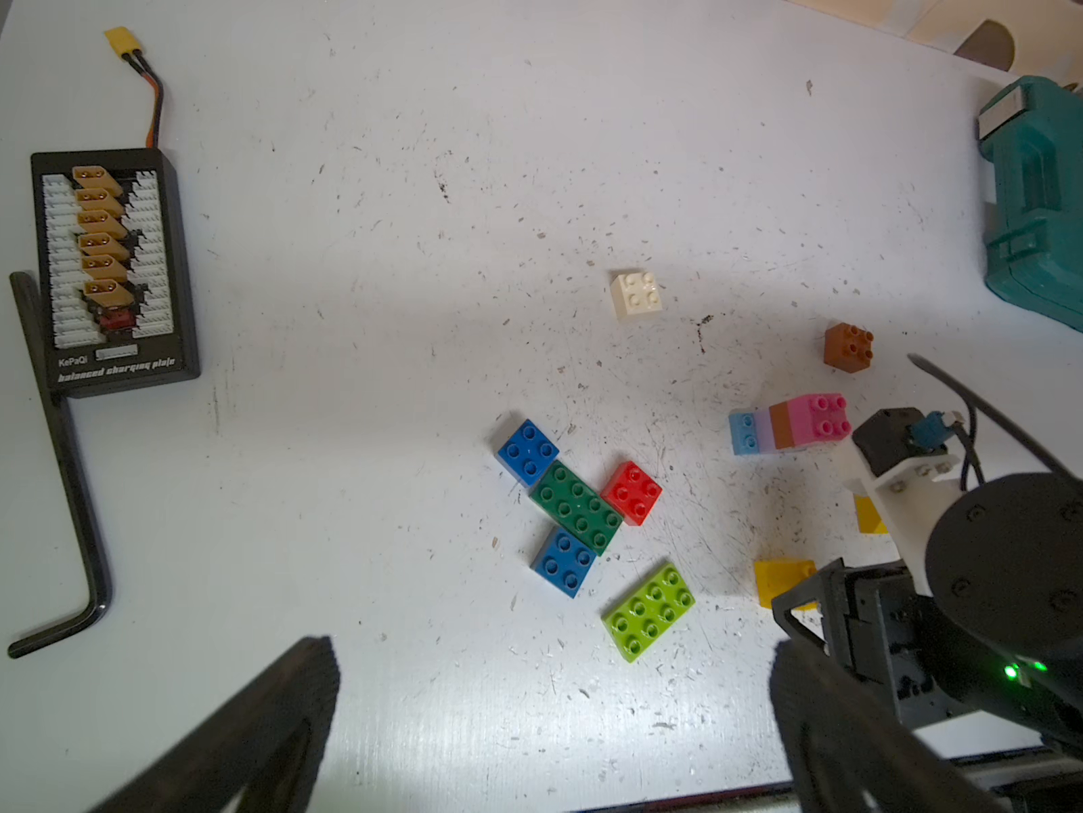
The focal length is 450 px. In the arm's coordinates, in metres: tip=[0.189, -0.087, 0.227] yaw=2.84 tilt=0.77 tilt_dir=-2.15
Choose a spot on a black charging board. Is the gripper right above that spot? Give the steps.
Black charging board: at (98, 360)
Where the gripper would land: (467, 576)
Gap right in the image ≈ -0.219 m
Gap up in the image ≈ 0.117 m
Image right, in the arm's axes = (cos(yaw), sin(yaw)) = (cos(2.84), sin(2.84)) = (-0.955, 0.297)
Image up, in the arm's axes = (-sin(yaw), cos(yaw)) = (-0.297, -0.955)
Move = gap right × image right + gap up × image up = -0.219 × (-0.955, 0.297) + 0.117 × (-0.297, -0.955) = (0.174, -0.177) m
New position = tip + move = (0.189, -0.087) + (0.174, -0.177) = (0.363, -0.264) m
Length of the move = √(0.174² + (-0.177)²) = 0.248 m
Lined up (within 0.02 m)? 0.248 ≥ 0.02, so no
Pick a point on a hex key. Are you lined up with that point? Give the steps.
Hex key: at (66, 628)
Where the gripper would land: (467, 576)
Gap right in the image ≈ -0.213 m
Gap up in the image ≈ -0.020 m
Image right, in the arm's axes = (cos(yaw), sin(yaw)) = (cos(2.84), sin(2.84)) = (-0.955, 0.297)
Image up, in the arm's axes = (-sin(yaw), cos(yaw)) = (-0.297, -0.955)
Move = gap right × image right + gap up × image up = -0.213 × (-0.955, 0.297) + (-0.020) × (-0.297, -0.955) = (0.209, -0.044) m
New position = tip + move = (0.189, -0.087) + (0.209, -0.044) = (0.398, -0.131) m
Length of the move = √(0.209² + (-0.044)²) = 0.214 m
Lined up (within 0.02 m)? 0.214 ≥ 0.02, so no
